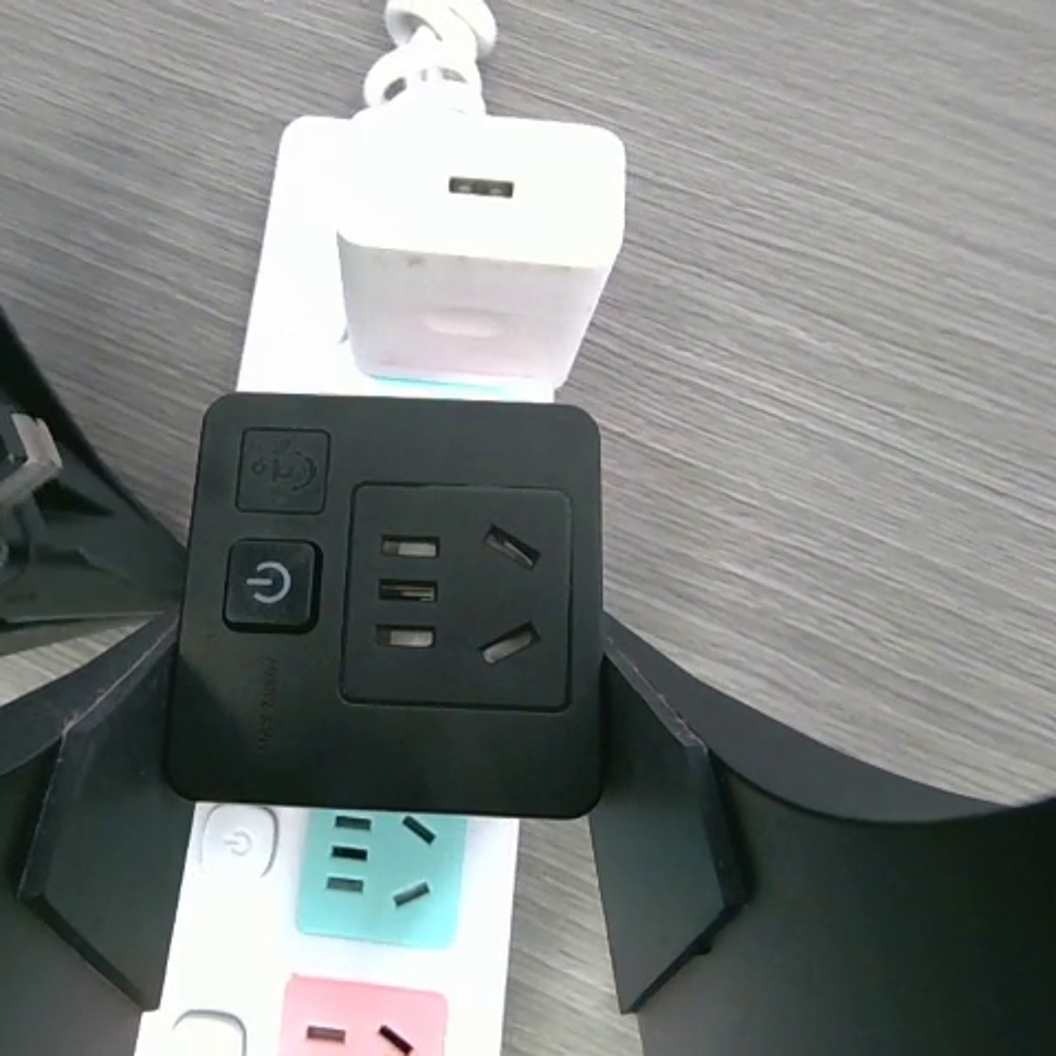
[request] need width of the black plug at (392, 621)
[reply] Around 2.2 inches, I'd say.
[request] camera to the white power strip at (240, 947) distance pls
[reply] 6.6 inches from the camera.
